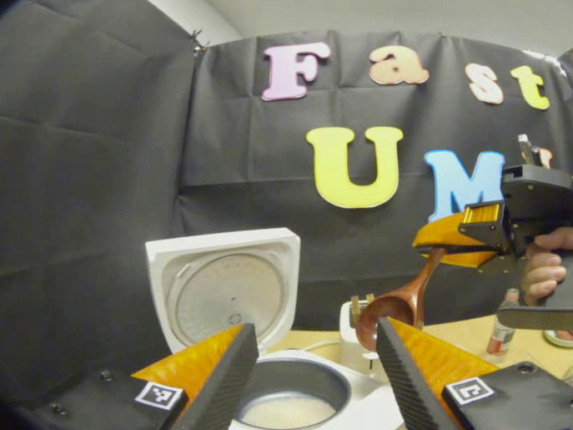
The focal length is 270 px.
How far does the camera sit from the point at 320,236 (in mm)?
925

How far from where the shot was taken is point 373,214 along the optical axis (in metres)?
0.900

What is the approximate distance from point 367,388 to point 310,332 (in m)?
0.548

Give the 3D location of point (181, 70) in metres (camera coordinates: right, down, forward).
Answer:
(-0.485, -0.719, 0.954)

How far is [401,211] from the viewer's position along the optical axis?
883 millimetres

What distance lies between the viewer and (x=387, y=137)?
0.886 metres

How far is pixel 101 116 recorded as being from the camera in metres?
0.632

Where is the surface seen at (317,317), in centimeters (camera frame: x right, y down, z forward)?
(10.8, 43.2, 91.3)

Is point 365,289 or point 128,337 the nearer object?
point 128,337

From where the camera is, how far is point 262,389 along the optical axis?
1.401ft

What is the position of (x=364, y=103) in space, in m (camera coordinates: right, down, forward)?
(0.295, -0.492, 0.912)

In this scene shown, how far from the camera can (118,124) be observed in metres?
0.702

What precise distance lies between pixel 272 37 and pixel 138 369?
1.629 meters

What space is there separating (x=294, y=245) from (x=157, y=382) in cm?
38.2

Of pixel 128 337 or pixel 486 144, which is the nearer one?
pixel 128 337

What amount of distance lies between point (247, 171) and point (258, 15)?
202.8cm

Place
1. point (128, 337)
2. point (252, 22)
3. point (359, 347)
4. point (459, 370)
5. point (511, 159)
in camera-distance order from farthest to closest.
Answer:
point (252, 22), point (511, 159), point (128, 337), point (359, 347), point (459, 370)

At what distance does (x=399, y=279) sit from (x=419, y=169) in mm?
460

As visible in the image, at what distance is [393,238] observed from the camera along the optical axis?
884mm

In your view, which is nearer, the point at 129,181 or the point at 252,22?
the point at 129,181

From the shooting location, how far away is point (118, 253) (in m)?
0.707

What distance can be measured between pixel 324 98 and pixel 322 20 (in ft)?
5.516

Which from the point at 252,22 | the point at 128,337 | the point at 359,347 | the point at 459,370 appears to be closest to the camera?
the point at 459,370
